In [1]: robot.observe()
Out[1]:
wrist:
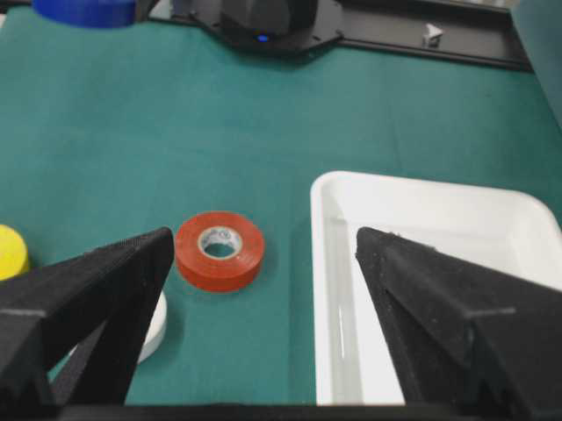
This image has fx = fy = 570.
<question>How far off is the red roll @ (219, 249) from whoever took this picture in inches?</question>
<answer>18.8 inches</answer>
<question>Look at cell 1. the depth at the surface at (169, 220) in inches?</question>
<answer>19.5 inches</answer>
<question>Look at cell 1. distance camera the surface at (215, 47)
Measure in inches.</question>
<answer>27.9 inches</answer>
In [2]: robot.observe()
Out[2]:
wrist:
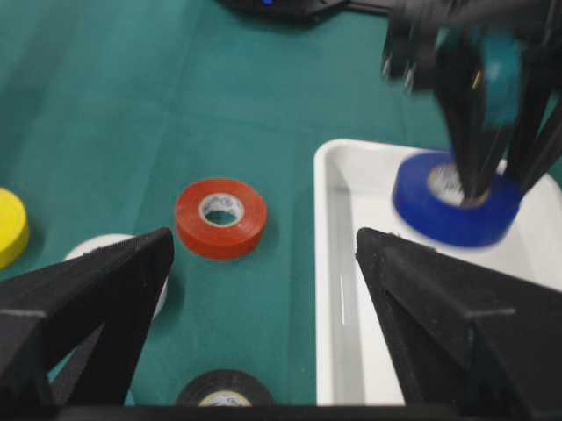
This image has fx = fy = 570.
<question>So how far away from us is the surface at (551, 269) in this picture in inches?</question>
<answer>18.6 inches</answer>
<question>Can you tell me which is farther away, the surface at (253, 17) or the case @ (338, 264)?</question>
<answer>the surface at (253, 17)</answer>
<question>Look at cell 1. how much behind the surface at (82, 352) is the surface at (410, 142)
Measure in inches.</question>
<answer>19.7 inches</answer>
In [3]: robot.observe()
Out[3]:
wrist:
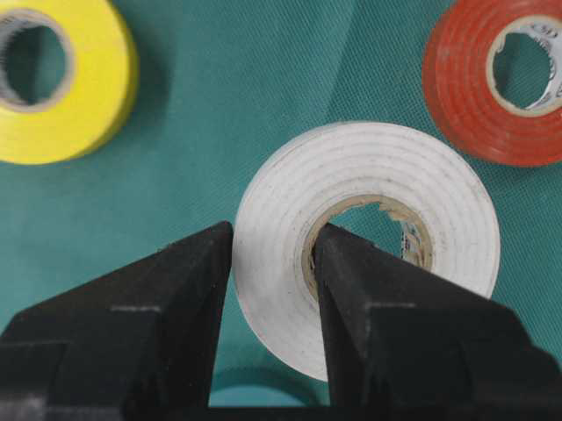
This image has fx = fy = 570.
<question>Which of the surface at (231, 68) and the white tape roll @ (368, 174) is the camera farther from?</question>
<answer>the surface at (231, 68)</answer>
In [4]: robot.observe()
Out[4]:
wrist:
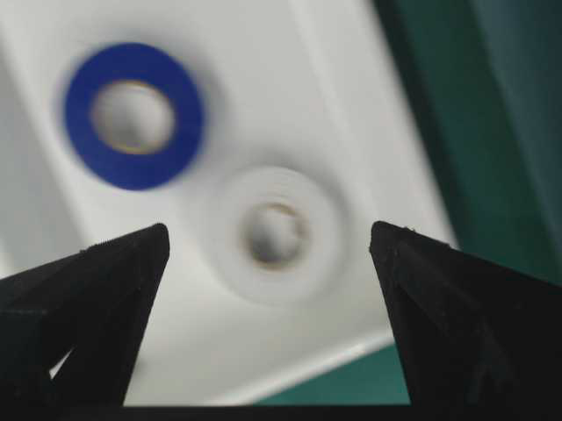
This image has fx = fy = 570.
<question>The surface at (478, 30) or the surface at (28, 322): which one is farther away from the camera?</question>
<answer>the surface at (478, 30)</answer>
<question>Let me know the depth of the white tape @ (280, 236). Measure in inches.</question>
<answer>12.2 inches</answer>
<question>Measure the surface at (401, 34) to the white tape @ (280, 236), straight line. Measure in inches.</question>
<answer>5.4 inches</answer>
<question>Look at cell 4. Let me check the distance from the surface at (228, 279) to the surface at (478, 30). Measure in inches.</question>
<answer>8.2 inches</answer>
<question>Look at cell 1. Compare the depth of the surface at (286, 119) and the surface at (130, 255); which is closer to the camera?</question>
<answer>the surface at (130, 255)</answer>
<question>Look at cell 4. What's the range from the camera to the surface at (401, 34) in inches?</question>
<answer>13.0 inches</answer>
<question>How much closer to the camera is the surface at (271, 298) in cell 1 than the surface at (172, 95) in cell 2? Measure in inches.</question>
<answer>4.7 inches</answer>
